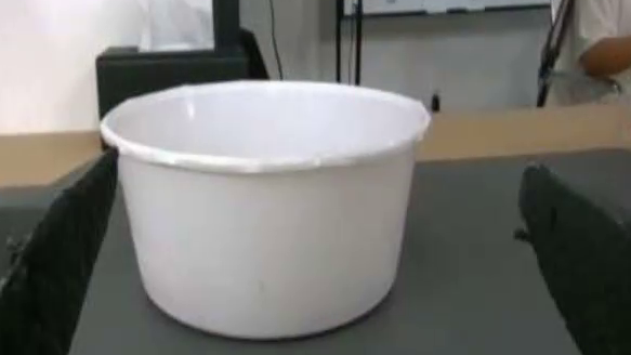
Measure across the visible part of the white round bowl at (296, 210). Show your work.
Actual span: about 18.1 cm
Opposite edges: (126, 207), (404, 212)
Span in pixels = sqrt((404 - 126)^2 + (212 - 207)^2) = 278 px
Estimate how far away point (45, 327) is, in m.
0.101
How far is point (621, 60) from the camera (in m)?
1.846
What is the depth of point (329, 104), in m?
0.468
